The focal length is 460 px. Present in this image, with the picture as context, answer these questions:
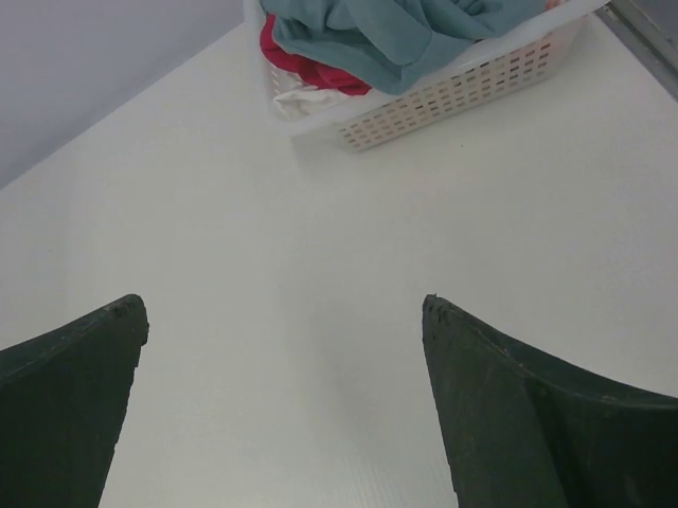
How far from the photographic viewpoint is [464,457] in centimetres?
11.1

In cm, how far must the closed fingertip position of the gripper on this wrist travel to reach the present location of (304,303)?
25.8

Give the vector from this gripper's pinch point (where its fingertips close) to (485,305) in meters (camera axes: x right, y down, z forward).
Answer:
(0.127, 0.021, 0.199)

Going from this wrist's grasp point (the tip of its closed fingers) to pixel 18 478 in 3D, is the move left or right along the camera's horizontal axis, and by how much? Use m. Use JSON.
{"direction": "left", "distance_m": 0.039}

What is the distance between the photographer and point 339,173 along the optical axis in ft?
1.435

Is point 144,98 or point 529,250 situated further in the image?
point 144,98

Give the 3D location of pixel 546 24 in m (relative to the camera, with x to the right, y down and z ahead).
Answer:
(0.128, -0.142, 0.291)

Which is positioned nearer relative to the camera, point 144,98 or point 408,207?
point 408,207

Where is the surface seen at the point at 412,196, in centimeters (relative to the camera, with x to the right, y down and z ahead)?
(6.3, -5.0, 40.0)

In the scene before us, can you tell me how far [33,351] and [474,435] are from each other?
0.097m

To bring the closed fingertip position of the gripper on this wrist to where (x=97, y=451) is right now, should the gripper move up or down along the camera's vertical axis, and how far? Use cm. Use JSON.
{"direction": "down", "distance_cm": 3.3}

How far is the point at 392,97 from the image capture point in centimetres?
32.2

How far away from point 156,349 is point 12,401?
0.402 metres

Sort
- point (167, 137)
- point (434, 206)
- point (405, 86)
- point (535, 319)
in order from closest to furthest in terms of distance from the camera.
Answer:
point (405, 86), point (535, 319), point (434, 206), point (167, 137)

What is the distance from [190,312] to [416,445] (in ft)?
0.820

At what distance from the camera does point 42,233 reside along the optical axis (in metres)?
0.596

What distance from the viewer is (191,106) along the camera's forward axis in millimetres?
561

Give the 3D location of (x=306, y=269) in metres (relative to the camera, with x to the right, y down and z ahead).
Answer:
(-0.030, 0.014, 0.415)

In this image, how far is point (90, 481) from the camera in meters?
0.106

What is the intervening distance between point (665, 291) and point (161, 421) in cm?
41.7

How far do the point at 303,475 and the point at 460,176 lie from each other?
273 mm

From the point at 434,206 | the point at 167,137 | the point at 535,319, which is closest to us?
the point at 535,319

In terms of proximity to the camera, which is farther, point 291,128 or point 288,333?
point 288,333

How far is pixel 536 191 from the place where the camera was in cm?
36.2

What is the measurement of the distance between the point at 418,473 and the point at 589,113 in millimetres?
300

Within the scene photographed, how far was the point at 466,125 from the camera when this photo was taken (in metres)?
0.403

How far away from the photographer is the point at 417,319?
36.2cm
